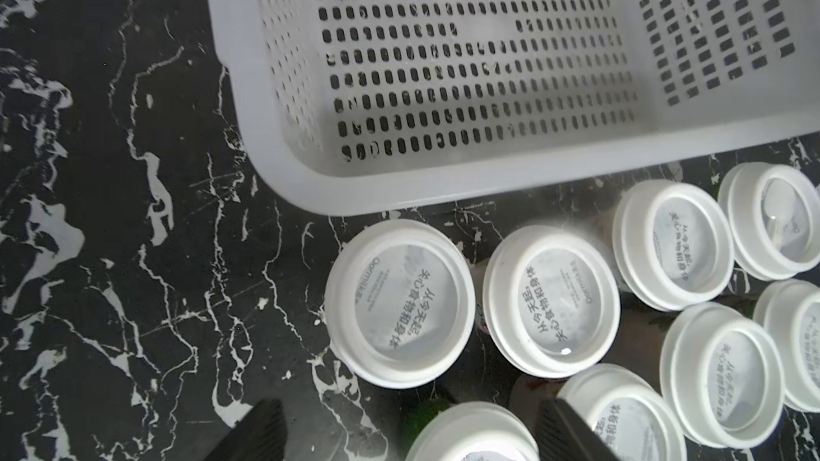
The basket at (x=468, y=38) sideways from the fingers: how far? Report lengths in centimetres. right 4.1
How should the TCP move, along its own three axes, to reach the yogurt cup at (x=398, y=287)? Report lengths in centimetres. left 0.8, down 2.5 and forward 8.1
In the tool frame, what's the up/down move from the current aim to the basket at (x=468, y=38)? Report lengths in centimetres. up 6.6
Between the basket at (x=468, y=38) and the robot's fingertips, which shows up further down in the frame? the robot's fingertips
